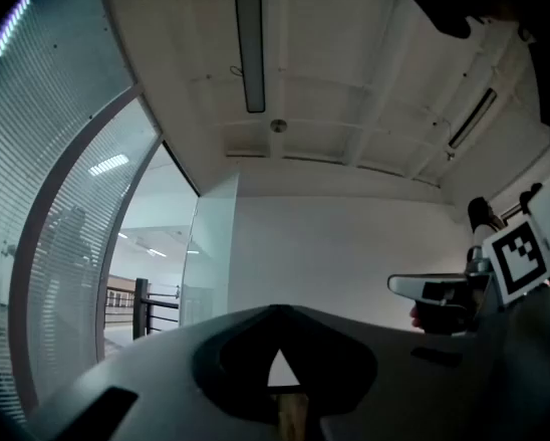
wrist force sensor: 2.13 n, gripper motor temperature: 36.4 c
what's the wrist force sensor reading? 2.13 n
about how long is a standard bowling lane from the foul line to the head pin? it's 60 feet, or about 18.3 metres.
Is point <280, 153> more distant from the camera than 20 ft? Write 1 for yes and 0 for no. 0
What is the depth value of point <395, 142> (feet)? 7
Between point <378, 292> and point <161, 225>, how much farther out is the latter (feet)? 2
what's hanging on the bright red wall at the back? the back wall is actually white, and it looks bare.
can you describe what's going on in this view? it's a wide, distorted view of a pale room with a white wall and a ceiling with long light fixtures. on the left there are glass panels and an opening to another bright area with a dark railing. a dark gripper is at the bottom, and another device with a black and white square marker is on the right.
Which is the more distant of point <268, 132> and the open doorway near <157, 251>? open doorway near <157, 251>
